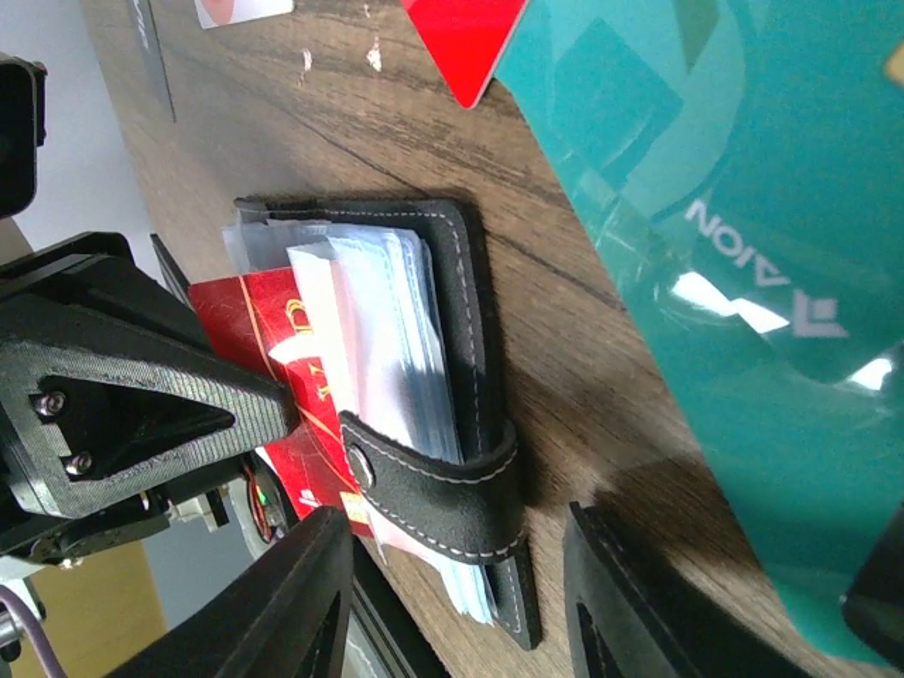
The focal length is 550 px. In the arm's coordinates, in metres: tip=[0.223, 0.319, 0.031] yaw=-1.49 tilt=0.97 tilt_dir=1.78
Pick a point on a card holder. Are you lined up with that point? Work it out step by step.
Card holder: pixel (462, 512)
Where the gripper would land if lowered vertically: (468, 532)
Offset right in the picture ≈ -0.001 m
Offset up in the picture ≈ 0.004 m
Picture right, in the arm's axes = (cos(yaw), sin(yaw)) = (cos(-1.49), sin(-1.49)) = (0.081, -0.997)
Picture up, in the arm's axes = (-sin(yaw), cos(yaw)) = (0.997, 0.081)
Move = offset right × picture right + offset up × picture up = -0.001 × (0.081, -0.997) + 0.004 × (0.997, 0.081) = (0.004, 0.001) m
Goal = tip + move = (0.223, 0.319) + (0.004, 0.001) = (0.227, 0.320) m
Distance to move = √(0.004² + 0.001²) = 0.004 m
Lined up (within 0.02 m)? 0.004 < 0.02, so yes
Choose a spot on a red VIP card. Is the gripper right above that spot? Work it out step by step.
Red VIP card: pixel (466, 34)
Where the gripper would land if lowered vertically: (468, 532)
Offset right in the picture ≈ -0.019 m
Offset up in the picture ≈ 0.076 m
Picture right, in the arm's axes = (cos(yaw), sin(yaw)) = (cos(-1.49), sin(-1.49)) = (0.081, -0.997)
Picture up, in the arm's axes = (-sin(yaw), cos(yaw)) = (0.997, 0.081)
Move = offset right × picture right + offset up × picture up = -0.019 × (0.081, -0.997) + 0.076 × (0.997, 0.081) = (0.074, 0.025) m
Goal = tip + move = (0.223, 0.319) + (0.074, 0.025) = (0.297, 0.344) m
Distance to move = √(0.074² + 0.025²) = 0.078 m
Lined up (within 0.02 m)? 0.078 ≥ 0.02, so no
